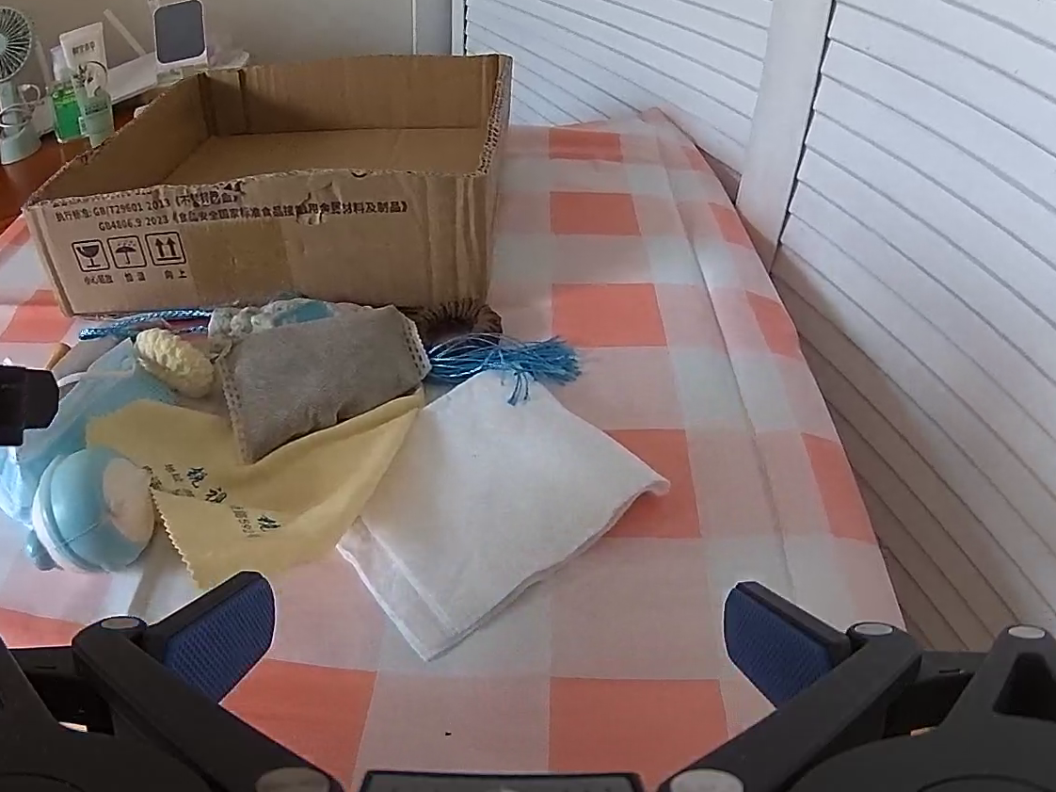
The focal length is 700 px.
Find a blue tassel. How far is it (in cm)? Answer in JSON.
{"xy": [459, 359], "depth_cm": 30.5}
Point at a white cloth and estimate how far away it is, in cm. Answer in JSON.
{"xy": [496, 491], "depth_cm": 25.3}
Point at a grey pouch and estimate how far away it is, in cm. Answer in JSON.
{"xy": [292, 380], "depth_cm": 27.9}
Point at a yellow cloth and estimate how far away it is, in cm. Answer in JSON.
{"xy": [234, 516], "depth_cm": 23.6}
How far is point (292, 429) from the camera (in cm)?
27.1
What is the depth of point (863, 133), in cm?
34.4
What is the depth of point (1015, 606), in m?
0.312
